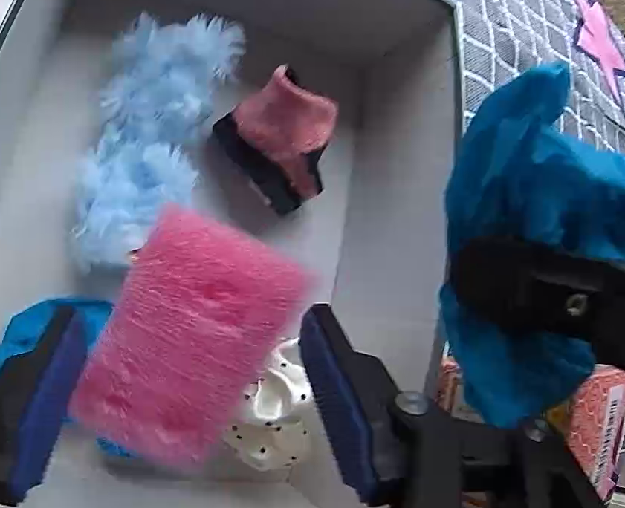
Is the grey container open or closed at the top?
The grey container is open at the top.
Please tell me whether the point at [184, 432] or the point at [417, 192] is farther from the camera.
the point at [417, 192]
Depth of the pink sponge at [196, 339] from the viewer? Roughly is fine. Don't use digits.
ten centimetres
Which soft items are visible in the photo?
Fluffy light blue item, pink block, pink and black item, spotted white fabric, blue fabric
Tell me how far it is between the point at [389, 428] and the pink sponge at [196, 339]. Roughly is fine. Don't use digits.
five centimetres
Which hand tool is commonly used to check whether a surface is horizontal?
A spirit level
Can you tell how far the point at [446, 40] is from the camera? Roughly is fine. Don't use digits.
twenty-two centimetres
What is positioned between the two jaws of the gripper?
A pink, fuzzy rectangular block
